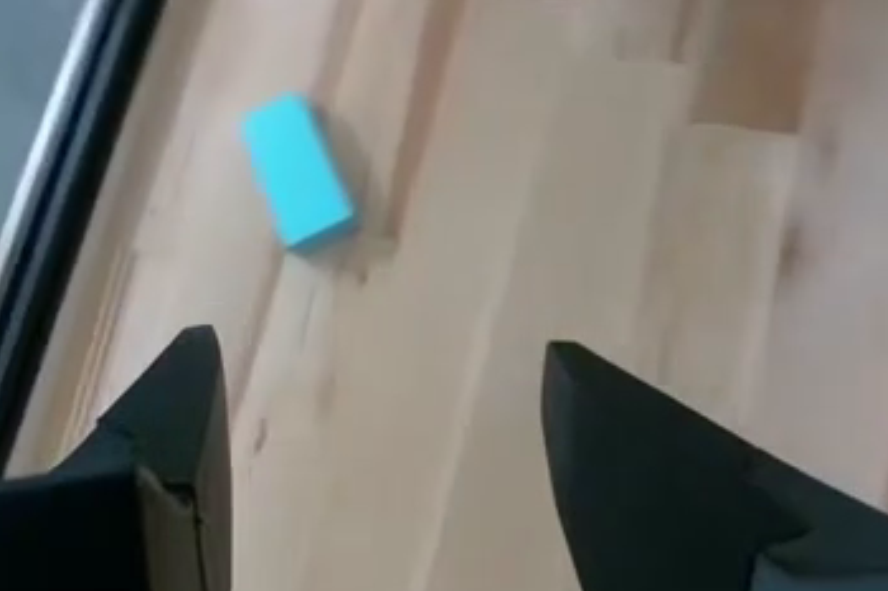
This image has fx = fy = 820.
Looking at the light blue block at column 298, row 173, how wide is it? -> 30 millimeters
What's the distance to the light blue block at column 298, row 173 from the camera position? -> Roughly 322 millimeters from the viewpoint.
